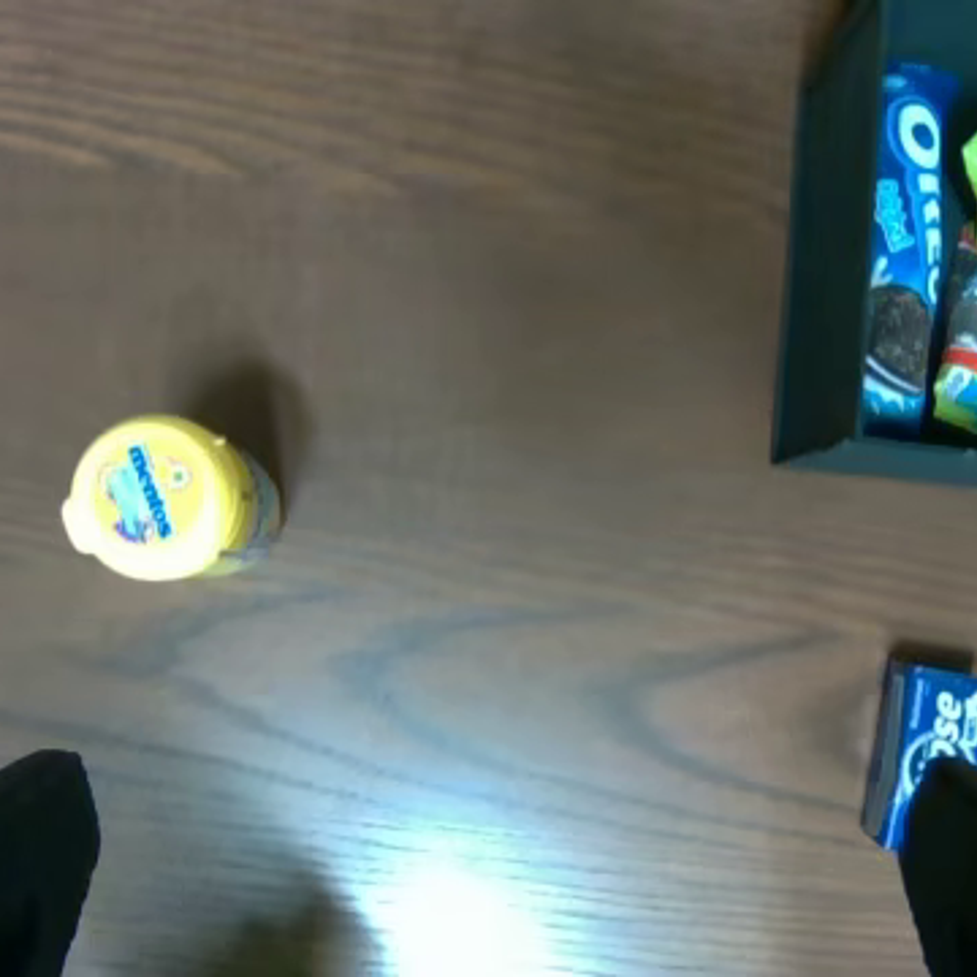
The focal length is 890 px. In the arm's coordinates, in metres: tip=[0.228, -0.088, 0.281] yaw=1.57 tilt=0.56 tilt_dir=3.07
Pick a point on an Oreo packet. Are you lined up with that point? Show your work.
Oreo packet: pixel (910, 253)
Going straight down, the gripper lands at: (457, 632)
Gap right in the image ≈ 0.181 m
Gap up in the image ≈ 0.157 m
Image right, in the arm's axes = (cos(yaw), sin(yaw)) = (cos(1.57), sin(1.57)) = (0.001, 1.000)
Image up, in the arm's axes = (-sin(yaw), cos(yaw)) = (-1.000, 0.001)
Move = gap right × image right + gap up × image up = 0.181 × (0.001, 1.000) + 0.157 × (-1.000, 0.001) = (-0.157, 0.181) m
New position = tip + move = (0.228, -0.088) + (-0.157, 0.181) = (0.071, 0.093) m
Length of the move = √((-0.157)² + 0.181²) = 0.240 m
Lined up (within 0.02 m)? 0.240 ≥ 0.02, so no
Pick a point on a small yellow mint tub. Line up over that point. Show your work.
Small yellow mint tub: pixel (175, 500)
Going straight down, the gripper lands at: (457, 632)
Gap right in the image ≈ -0.096 m
Gap up in the image ≈ 0.048 m
Image right, in the arm's axes = (cos(yaw), sin(yaw)) = (cos(1.57), sin(1.57)) = (0.001, 1.000)
Image up, in the arm's axes = (-sin(yaw), cos(yaw)) = (-1.000, 0.001)
Move = gap right × image right + gap up × image up = -0.096 × (0.001, 1.000) + 0.048 × (-1.000, 0.001) = (-0.048, -0.096) m
New position = tip + move = (0.228, -0.088) + (-0.048, -0.096) = (0.180, -0.184) m
Length of the move = √((-0.048)² + (-0.096)²) = 0.107 m
Already lined up (within 0.02 m)? 0.107 ≥ 0.02, so no
